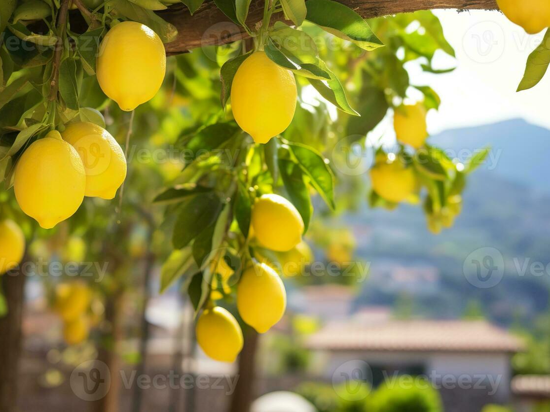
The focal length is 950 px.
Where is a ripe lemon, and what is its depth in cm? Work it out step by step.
Position in the image: (50, 181)
Edges: (47, 228), (53, 130)
Size in the image = √((53 − 47)² + (228 − 130)²) = 98 px
True size ≈ 8.7 cm
Distance = focal length × true size / size in the image = 950 × 8.7 / 98 = 84.3 cm
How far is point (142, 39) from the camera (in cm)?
86.8
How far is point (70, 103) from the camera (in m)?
0.861
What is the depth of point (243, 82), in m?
0.884
